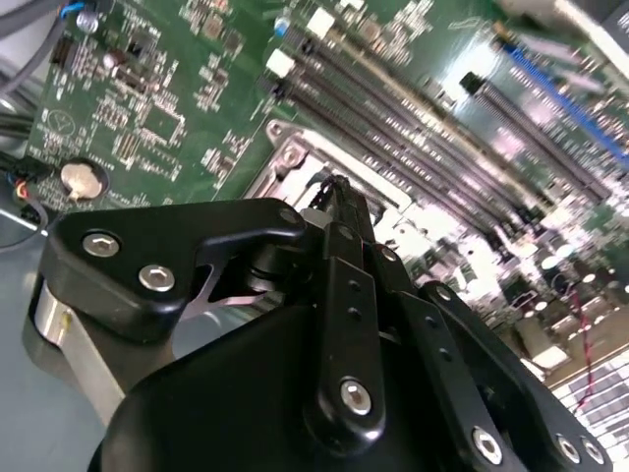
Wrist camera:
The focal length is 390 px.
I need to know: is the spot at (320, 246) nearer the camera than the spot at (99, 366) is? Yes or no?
no
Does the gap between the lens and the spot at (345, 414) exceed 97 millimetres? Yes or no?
no
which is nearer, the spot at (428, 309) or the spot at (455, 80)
The spot at (428, 309) is the nearer one.
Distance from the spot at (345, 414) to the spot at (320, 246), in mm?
Just about 61 millimetres.
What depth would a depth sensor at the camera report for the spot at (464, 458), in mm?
Looks like 61 millimetres.
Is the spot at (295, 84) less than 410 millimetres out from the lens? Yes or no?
yes
